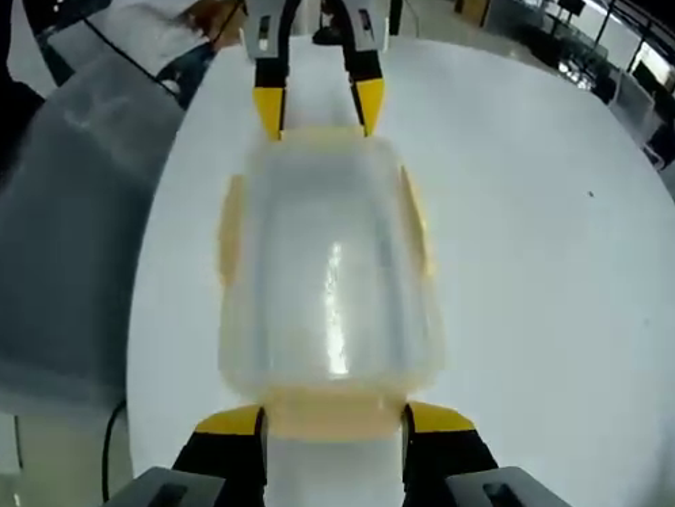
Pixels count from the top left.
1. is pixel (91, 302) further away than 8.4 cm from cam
yes
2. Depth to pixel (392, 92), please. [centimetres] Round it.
37 cm
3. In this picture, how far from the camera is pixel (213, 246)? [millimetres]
243 mm
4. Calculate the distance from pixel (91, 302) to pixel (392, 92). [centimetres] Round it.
45 cm
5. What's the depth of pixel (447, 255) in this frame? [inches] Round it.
10 in
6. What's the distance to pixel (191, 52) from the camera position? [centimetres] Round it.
62 cm
